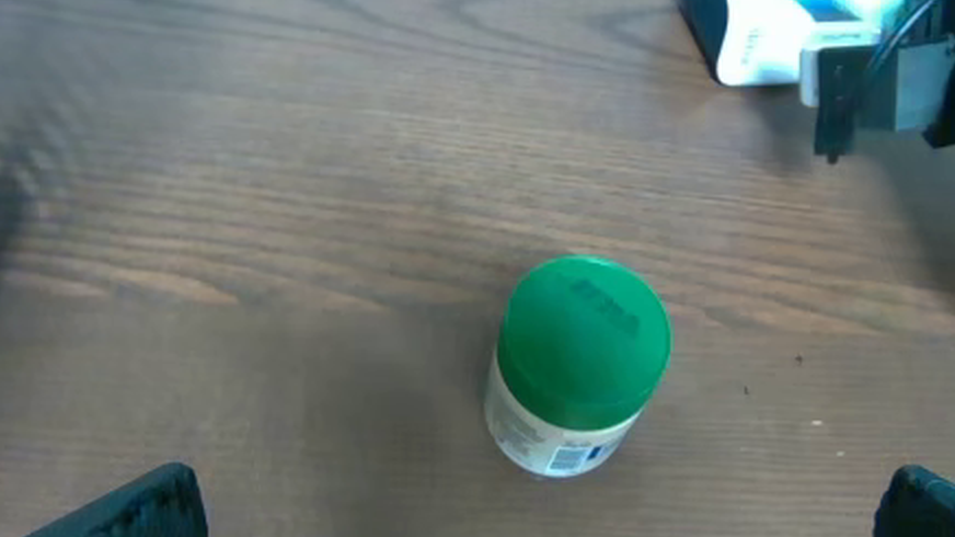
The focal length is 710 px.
(1) Give me the width of the green-lidded jar, please.
Solution: 6.0 centimetres.
(2) How long is the green-lidded jar, measured along its longest visible side?
Solution: 9.9 centimetres.
(3) What's the distance from my viewpoint to the green-lidded jar?
Solution: 26.6 centimetres.
